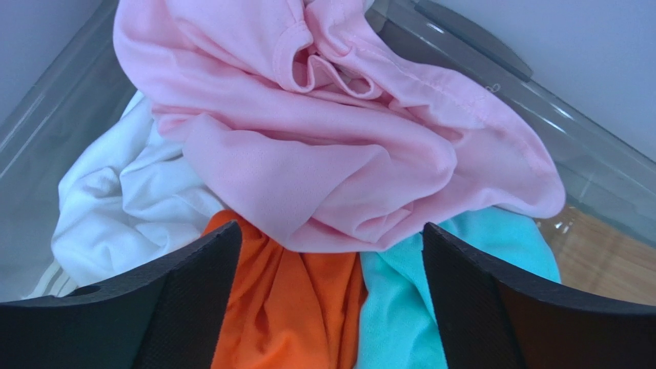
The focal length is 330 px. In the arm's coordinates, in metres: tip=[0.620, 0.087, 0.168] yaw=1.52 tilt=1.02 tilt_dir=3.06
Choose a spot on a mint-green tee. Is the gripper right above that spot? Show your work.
Mint-green tee: pixel (396, 308)
Going straight down, the gripper lands at: (327, 231)
Error right in the image ≈ 0.044 m
Error up in the image ≈ -0.048 m
Image right, in the arm's axes = (cos(yaw), sin(yaw)) = (cos(1.52), sin(1.52)) = (0.051, 0.999)
Image up, in the arm's axes = (-sin(yaw), cos(yaw)) = (-0.999, 0.051)
Move = error right · image right + error up · image up = 0.044 · (0.051, 0.999) + (-0.048) · (-0.999, 0.051) = (0.050, 0.042) m
Goal = tip + move = (0.620, 0.087) + (0.050, 0.042) = (0.670, 0.129) m
Distance to move = √(0.050² + 0.042²) = 0.065 m
Lined up (within 0.02 m)? 0.065 ≥ 0.02, so no
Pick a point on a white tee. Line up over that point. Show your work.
White tee: pixel (115, 200)
Going straight down, the gripper lands at: (327, 231)
Error right in the image ≈ -0.147 m
Error up in the image ≈ 0.020 m
Image right, in the arm's axes = (cos(yaw), sin(yaw)) = (cos(1.52), sin(1.52)) = (0.051, 0.999)
Image up, in the arm's axes = (-sin(yaw), cos(yaw)) = (-0.999, 0.051)
Move = error right · image right + error up · image up = -0.147 · (0.051, 0.999) + 0.020 · (-0.999, 0.051) = (-0.027, -0.146) m
Goal = tip + move = (0.620, 0.087) + (-0.027, -0.146) = (0.593, -0.059) m
Distance to move = √((-0.027)² + (-0.146)²) = 0.148 m
Lined up before the move (within 0.02 m)? 0.148 ≥ 0.02, so no
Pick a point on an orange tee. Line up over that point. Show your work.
Orange tee: pixel (285, 308)
Going straight down, the gripper lands at: (327, 231)
Error right in the image ≈ -0.023 m
Error up in the image ≈ -0.042 m
Image right, in the arm's axes = (cos(yaw), sin(yaw)) = (cos(1.52), sin(1.52)) = (0.051, 0.999)
Image up, in the arm's axes = (-sin(yaw), cos(yaw)) = (-0.999, 0.051)
Move = error right · image right + error up · image up = -0.023 · (0.051, 0.999) + (-0.042) · (-0.999, 0.051) = (0.041, -0.025) m
Goal = tip + move = (0.620, 0.087) + (0.041, -0.025) = (0.661, 0.062) m
Distance to move = √(0.041² + (-0.025)²) = 0.048 m
Lined up before the move (within 0.02 m)? 0.048 ≥ 0.02, so no
